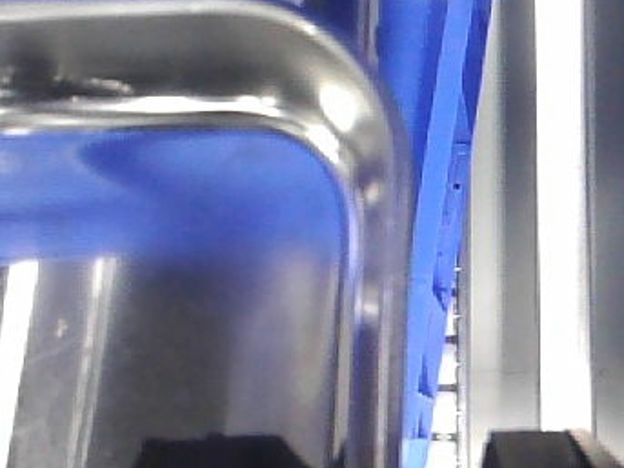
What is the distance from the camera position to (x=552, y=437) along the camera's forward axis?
4.30 inches

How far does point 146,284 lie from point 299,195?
0.032m

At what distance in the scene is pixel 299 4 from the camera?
0.139 meters

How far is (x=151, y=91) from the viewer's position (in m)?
0.154

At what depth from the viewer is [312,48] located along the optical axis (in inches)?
5.48

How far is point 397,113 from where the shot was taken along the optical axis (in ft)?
0.458

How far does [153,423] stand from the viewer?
15.4 cm

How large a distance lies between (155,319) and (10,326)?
0.104 ft

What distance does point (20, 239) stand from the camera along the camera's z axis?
0.556 ft

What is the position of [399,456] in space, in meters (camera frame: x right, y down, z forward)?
(0.013, 0.033, 0.133)

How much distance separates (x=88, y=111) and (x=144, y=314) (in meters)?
0.037

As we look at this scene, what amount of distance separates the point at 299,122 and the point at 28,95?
0.163 ft

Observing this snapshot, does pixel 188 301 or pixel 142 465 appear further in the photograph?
pixel 188 301

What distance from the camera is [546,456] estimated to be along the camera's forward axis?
0.105 m

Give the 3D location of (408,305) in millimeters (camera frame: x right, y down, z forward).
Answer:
(15, 11, 142)

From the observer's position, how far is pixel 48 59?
0.155 metres

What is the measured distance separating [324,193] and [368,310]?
0.070ft

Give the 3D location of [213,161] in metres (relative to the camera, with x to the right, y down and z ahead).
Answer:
(-0.017, -0.012, 0.155)

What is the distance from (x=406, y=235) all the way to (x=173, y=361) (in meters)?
0.047

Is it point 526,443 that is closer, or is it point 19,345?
point 526,443
